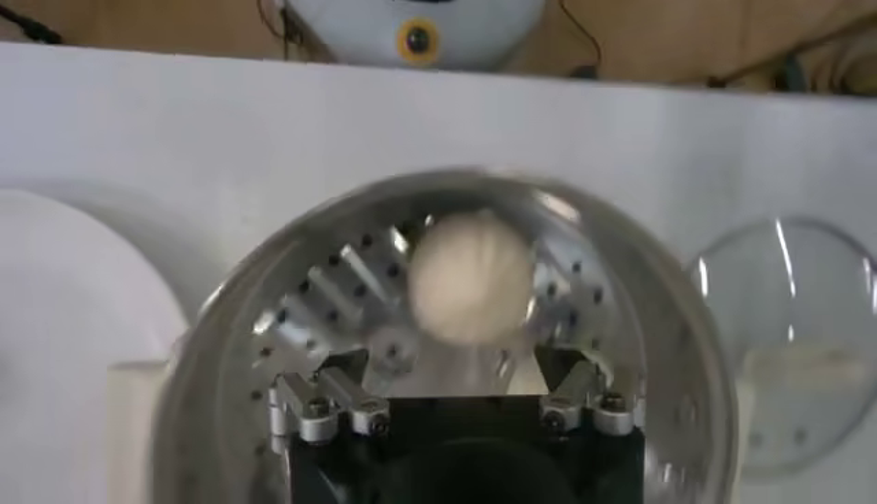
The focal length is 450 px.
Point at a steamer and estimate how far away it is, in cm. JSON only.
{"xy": [644, 330], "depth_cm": 28.5}
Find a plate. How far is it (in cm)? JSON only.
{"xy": [69, 330], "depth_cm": 38.9}
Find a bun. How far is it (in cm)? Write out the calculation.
Position in the image: (469, 278)
Endpoints: (472, 211), (472, 345)
Span in the image = 345 - 211 = 134 px
Physical span ~ 7.7 cm
Depth = focal length * physical span / span in the image = 450 * 7.7 / 134 = 25.9 cm
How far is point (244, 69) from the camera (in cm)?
38.5
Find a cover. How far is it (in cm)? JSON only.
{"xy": [795, 343], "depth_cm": 48.4}
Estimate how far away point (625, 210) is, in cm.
45.3
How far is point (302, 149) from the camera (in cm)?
40.1
